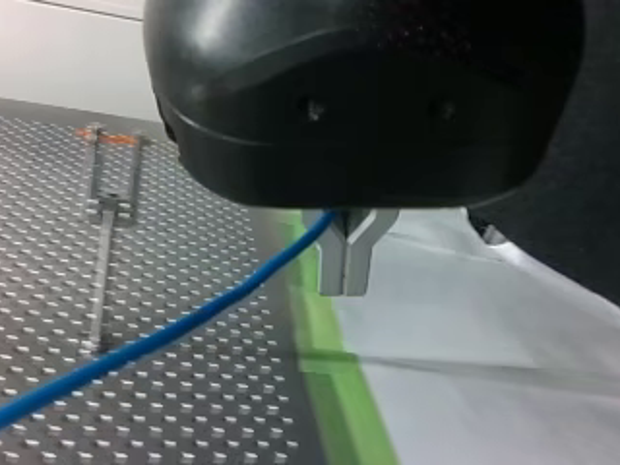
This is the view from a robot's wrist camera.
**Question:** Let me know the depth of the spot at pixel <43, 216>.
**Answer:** about 55.0 cm

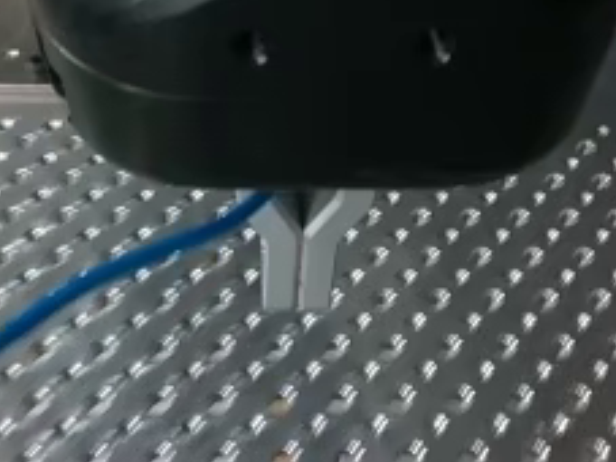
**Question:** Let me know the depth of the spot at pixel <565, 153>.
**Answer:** about 36.7 cm

